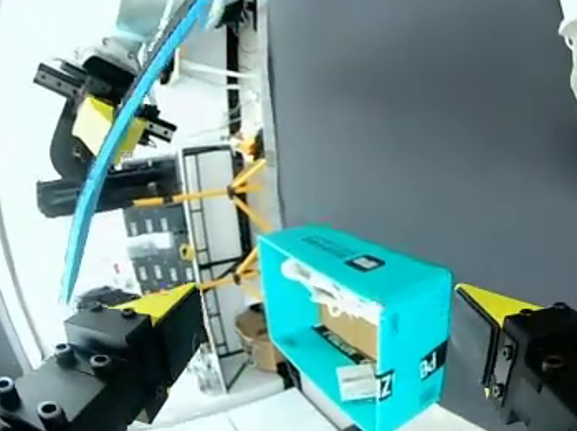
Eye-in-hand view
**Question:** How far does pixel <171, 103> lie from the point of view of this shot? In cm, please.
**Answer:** 294.1 cm

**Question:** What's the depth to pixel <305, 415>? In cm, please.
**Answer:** 294.3 cm

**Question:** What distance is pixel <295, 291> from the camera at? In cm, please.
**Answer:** 84.7 cm

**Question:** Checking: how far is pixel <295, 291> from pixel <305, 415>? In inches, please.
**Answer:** 107.1 in

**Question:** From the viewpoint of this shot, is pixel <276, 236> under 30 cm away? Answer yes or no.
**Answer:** no

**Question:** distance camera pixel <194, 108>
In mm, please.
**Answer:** 3056 mm

